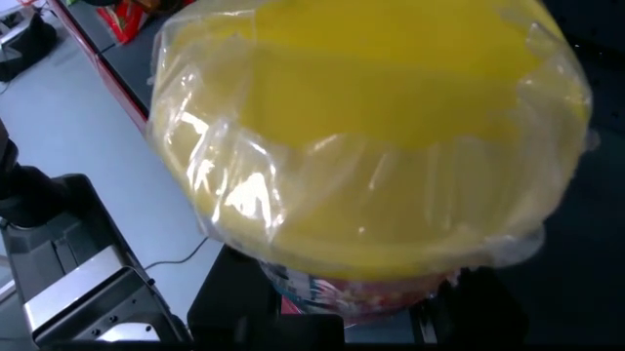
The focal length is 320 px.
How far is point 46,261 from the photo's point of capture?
1.571ft

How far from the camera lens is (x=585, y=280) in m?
0.226

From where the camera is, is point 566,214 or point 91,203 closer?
point 566,214

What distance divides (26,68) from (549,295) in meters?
3.245

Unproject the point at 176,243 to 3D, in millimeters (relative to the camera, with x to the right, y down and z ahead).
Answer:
(-580, 291, 1366)

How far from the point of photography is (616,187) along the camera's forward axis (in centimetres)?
24.8

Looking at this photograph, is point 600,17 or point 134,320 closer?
point 600,17

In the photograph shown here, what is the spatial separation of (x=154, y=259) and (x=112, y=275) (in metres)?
0.999

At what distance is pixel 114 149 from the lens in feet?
5.576

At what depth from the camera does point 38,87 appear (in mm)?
2166

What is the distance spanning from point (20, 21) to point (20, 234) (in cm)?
304.5

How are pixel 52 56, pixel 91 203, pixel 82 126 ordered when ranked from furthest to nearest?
pixel 52 56
pixel 82 126
pixel 91 203

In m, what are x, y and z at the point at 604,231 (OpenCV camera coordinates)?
(0.221, 0.042, 0.237)

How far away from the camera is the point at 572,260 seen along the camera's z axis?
0.233 m

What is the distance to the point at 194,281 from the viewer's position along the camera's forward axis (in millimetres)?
1281

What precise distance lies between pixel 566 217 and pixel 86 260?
0.593 m

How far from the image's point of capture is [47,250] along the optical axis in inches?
19.33

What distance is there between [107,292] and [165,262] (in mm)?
963

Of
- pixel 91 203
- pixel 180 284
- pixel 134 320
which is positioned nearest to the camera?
pixel 134 320

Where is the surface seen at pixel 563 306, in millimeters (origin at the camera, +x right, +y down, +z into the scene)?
(177, 92, 221)

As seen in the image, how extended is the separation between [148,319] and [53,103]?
224.5 centimetres

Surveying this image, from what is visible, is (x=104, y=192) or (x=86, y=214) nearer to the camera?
(x=86, y=214)

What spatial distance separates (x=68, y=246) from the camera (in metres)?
0.492
